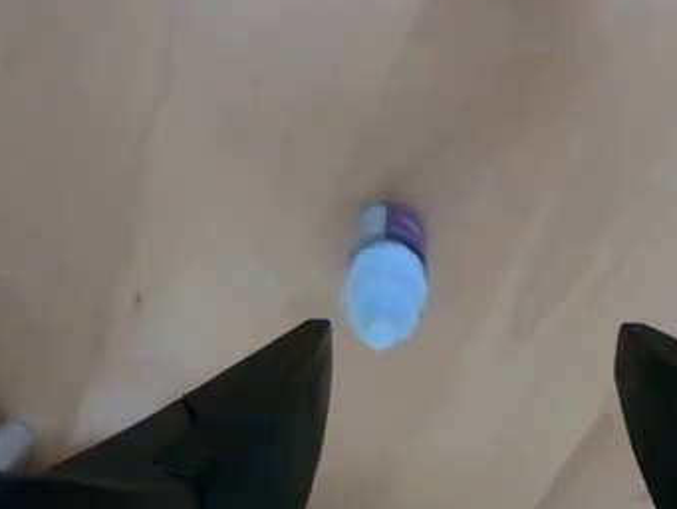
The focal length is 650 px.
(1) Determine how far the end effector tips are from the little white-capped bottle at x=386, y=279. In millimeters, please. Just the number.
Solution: 32
